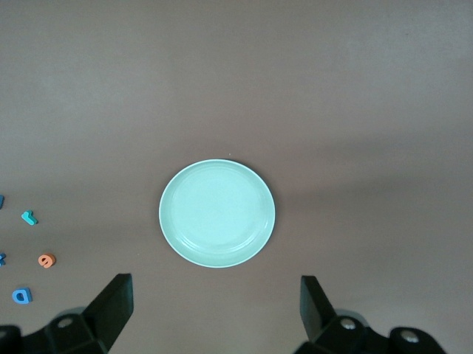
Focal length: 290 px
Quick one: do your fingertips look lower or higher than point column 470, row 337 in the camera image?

higher

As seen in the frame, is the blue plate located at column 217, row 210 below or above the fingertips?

above

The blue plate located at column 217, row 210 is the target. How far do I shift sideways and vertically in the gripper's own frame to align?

2.2 centimeters to the left / 3.6 centimeters down

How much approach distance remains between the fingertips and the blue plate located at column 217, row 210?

about 33.7 centimeters

